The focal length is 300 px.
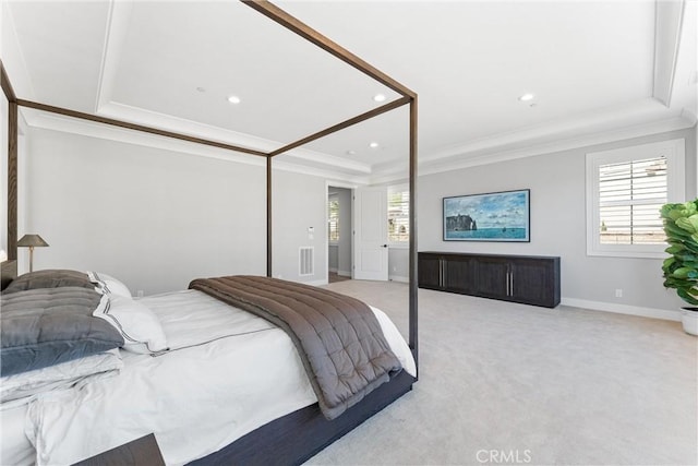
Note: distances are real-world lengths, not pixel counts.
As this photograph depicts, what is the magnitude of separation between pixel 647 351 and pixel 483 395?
1979mm

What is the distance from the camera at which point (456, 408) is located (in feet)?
6.62

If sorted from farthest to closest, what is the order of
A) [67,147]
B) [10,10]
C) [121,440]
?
[67,147]
[10,10]
[121,440]

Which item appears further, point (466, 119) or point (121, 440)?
point (466, 119)

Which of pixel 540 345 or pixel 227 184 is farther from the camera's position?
pixel 227 184

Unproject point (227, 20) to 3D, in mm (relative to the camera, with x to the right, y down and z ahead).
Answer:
(-868, -1519, 2172)

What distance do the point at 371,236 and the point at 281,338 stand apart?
5.54 m

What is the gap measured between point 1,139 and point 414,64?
3.49m

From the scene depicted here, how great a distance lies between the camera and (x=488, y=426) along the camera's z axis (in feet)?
6.04

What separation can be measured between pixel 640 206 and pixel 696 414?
314 cm

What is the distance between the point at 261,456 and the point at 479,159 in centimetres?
558

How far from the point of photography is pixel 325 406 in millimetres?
1472

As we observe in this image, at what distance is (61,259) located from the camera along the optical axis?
3.63 metres

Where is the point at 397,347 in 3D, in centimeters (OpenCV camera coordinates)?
(33, 78, 207)

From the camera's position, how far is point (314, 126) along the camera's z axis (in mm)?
4332

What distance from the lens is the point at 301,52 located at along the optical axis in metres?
2.58

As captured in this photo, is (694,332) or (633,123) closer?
(694,332)

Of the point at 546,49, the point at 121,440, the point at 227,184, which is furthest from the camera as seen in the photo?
the point at 227,184

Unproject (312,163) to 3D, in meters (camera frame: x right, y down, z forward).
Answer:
(-0.71, -1.35, 5.88)

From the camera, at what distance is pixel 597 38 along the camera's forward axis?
2.41 meters

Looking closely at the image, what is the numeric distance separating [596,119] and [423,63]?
9.20ft

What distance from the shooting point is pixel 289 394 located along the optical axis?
1535 mm

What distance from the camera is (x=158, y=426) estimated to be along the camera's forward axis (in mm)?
1155
